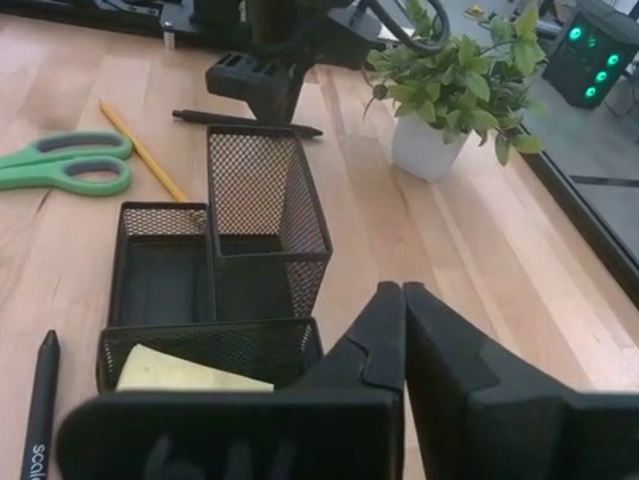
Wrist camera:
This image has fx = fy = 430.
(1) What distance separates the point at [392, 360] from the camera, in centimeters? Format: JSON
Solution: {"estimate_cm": 6.7}
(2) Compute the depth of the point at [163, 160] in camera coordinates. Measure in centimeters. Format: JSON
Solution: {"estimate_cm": 37.3}
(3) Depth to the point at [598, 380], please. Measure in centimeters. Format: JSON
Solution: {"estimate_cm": 30.3}
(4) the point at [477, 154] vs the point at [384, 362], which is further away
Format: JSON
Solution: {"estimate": "point at [477, 154]"}
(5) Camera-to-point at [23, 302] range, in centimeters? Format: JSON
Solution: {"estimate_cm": 26.2}
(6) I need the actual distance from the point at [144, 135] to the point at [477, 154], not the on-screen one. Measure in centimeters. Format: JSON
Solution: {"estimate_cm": 35.4}
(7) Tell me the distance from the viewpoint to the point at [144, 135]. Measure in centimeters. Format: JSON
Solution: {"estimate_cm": 39.2}
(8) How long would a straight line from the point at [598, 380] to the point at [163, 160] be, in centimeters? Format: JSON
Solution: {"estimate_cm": 38.5}
